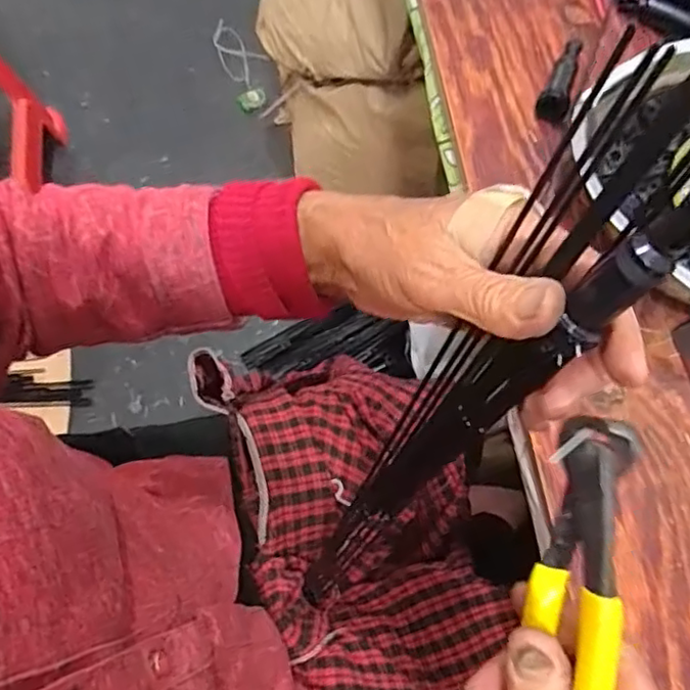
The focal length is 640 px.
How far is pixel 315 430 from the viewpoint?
0.600 metres

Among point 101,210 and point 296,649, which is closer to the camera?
point 101,210

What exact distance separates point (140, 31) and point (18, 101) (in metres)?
0.511

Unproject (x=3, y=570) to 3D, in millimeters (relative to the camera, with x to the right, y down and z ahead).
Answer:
(-109, 72, 198)

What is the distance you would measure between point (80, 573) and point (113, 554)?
1.69 inches

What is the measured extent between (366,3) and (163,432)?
0.661 metres

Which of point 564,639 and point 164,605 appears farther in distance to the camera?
point 164,605

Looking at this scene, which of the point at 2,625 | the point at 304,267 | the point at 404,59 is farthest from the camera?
the point at 404,59

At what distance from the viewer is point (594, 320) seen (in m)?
0.226

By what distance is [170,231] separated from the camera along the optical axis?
316 millimetres

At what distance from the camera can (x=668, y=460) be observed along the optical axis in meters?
0.413

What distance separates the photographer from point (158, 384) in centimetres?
124.6

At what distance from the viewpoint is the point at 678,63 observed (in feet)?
1.506

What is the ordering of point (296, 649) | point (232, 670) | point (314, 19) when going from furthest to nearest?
point (314, 19), point (296, 649), point (232, 670)

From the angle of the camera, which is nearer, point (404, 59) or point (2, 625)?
point (2, 625)

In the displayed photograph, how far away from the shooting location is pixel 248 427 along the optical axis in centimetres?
59.1

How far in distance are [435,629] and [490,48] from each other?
498 mm

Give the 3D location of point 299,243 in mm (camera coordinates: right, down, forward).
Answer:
(-21, -46, 304)

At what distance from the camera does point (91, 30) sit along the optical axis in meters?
1.669

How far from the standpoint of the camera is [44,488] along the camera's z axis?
23.4 centimetres

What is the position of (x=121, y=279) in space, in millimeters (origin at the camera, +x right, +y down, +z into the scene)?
(-115, -32, 332)

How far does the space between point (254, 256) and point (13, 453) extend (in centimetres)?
13.9

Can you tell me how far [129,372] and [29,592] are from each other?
108.1cm
